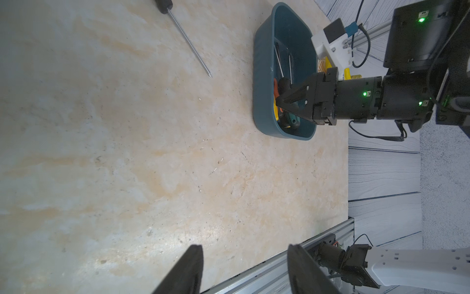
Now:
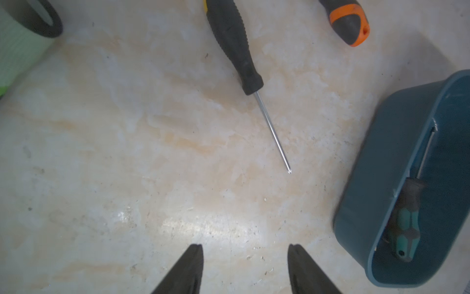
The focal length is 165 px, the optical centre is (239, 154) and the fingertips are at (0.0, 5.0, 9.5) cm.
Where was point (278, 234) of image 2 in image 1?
[218, 128]
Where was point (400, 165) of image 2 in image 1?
[269, 62]
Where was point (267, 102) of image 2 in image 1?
[180, 23]
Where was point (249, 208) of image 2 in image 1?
[189, 105]
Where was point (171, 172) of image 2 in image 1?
[115, 70]
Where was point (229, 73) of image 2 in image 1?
out of view
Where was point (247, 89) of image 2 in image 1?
[161, 9]
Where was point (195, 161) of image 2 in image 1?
[134, 62]
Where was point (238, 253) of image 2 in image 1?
[191, 144]
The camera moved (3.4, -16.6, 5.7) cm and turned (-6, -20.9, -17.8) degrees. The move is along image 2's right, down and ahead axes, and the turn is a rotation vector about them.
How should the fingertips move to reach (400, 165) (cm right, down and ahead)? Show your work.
Same point in image 1: (269, 62)
Lens distortion: small, but non-square pixels can throw off triangulation
Estimated depth ≈ 17.2 cm
Right of the camera ≈ 16.8 cm
Down from the camera ≈ 0.9 cm
From the fingertips = (right, down, depth) - fingertips = (16.8, 0.9, 17.2) - (0.0, 5.0, 9.5) = (16.8, -4.1, 7.7) cm
Between the fingers? no
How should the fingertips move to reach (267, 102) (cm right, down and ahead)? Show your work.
Same point in image 1: (180, 23)
Lens distortion: small, but non-square pixels can throw off triangulation
Estimated depth ≈ 18.0 cm
Right of the camera ≈ 3.1 cm
Down from the camera ≈ -5.4 cm
From the fingertips = (right, down, depth) - fingertips = (3.1, -5.4, 18.0) - (0.0, 5.0, 9.5) = (3.1, -10.4, 8.5) cm
Between the fingers? no
